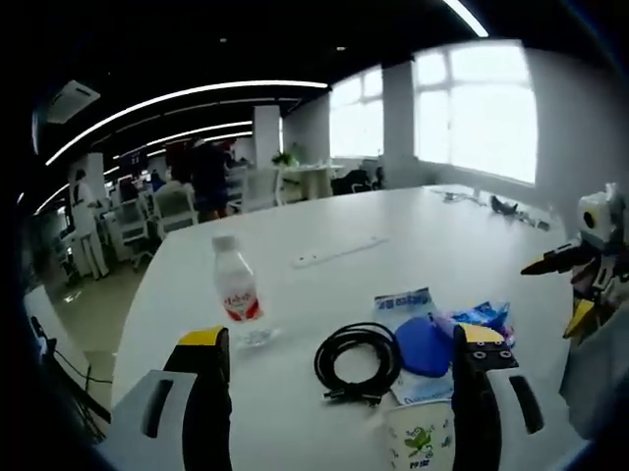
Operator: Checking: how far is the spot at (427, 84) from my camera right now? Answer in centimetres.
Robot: 205.4 centimetres
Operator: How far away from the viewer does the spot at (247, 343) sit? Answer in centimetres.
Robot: 27.0 centimetres
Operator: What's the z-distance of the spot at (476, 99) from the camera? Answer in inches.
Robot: 62.4 inches
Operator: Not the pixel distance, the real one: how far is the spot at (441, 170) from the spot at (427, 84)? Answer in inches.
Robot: 49.8 inches
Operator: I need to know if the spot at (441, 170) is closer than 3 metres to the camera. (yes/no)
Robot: Yes
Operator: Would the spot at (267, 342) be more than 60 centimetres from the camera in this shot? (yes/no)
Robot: No
